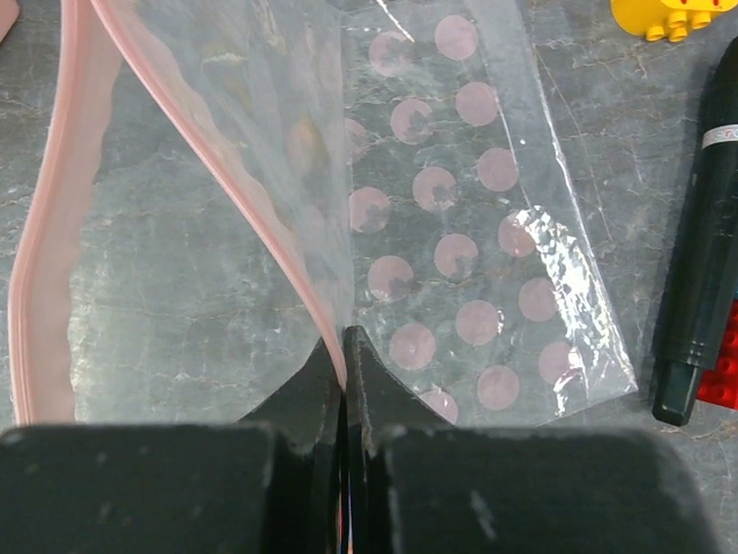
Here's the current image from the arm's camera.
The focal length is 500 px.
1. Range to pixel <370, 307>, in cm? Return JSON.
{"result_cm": 27.8}
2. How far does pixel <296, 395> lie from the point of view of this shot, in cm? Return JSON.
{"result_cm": 9.2}
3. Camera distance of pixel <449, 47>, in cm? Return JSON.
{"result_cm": 29.0}
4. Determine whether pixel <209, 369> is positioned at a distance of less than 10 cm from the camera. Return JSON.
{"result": false}
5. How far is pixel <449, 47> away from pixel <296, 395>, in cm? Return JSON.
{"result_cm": 25.8}
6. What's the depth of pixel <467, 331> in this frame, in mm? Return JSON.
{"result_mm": 289}
